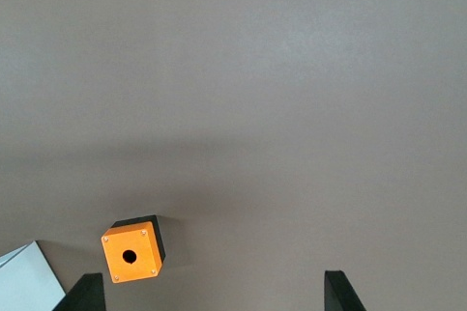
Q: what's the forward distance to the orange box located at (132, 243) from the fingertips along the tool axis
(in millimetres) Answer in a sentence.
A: Along where the gripper points, the separation between its tips and the orange box located at (132, 243) is 384 millimetres.
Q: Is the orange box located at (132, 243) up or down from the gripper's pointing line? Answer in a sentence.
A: In the tool frame, pointing straight at the orange box located at (132, 243) requires the gripper to move down.
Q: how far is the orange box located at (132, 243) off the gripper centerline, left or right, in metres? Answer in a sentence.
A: The off-center distance of the orange box located at (132, 243) from the gripper centerline is 0.145 metres left.
